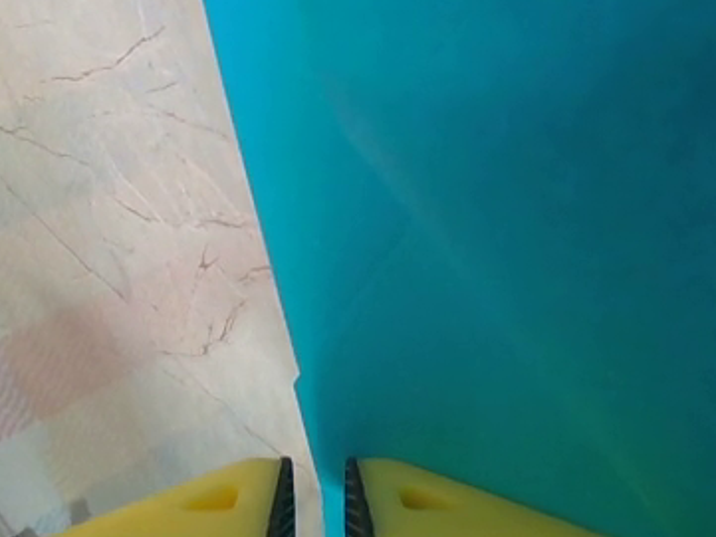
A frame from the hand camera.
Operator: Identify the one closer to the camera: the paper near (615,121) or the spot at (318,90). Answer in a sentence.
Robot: Comparing how far the paper near (615,121) and the spot at (318,90) are from the camera, the nearer is the paper near (615,121).
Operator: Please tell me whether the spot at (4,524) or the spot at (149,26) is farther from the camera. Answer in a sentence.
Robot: Comparing the spot at (4,524) with the spot at (149,26), the object at greater depth is the spot at (4,524).
